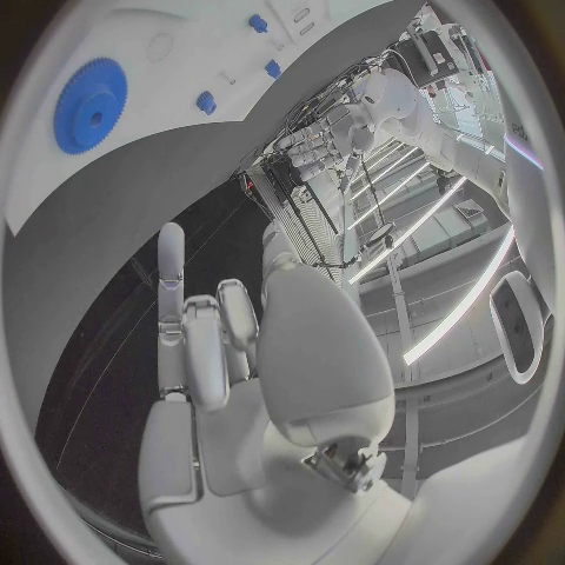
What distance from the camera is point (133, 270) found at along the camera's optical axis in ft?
1.70

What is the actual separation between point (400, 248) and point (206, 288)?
4038 millimetres

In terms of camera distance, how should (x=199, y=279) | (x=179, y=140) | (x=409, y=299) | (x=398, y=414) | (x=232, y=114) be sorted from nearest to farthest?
(x=179, y=140)
(x=232, y=114)
(x=199, y=279)
(x=398, y=414)
(x=409, y=299)

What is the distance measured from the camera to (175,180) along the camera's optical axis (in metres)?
0.26

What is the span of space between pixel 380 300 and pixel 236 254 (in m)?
3.17

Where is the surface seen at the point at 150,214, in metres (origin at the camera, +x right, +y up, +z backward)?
(-0.272, 0.115, -0.265)

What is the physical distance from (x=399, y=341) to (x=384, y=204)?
3510 millimetres

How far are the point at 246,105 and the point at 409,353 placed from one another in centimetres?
182.3

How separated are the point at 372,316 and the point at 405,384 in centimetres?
173.0

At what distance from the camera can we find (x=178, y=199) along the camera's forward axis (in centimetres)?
34.4

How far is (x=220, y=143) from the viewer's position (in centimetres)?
29.1

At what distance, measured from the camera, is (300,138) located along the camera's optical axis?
0.29 meters

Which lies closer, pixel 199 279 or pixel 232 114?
pixel 232 114

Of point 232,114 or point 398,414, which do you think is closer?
point 232,114

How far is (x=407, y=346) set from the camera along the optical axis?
1.68 meters

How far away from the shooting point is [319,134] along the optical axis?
0.952ft

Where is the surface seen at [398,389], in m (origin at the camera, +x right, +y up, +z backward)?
(1.389, -0.984, -1.343)

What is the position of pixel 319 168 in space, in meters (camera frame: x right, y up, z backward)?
(0.096, 0.204, -0.316)

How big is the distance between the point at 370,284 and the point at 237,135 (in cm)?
362.5

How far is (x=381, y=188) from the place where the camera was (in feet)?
13.11

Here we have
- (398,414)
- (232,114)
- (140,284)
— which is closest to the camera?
(232,114)

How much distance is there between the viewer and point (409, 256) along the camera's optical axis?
9.318 feet

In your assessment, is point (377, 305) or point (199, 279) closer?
point (199, 279)
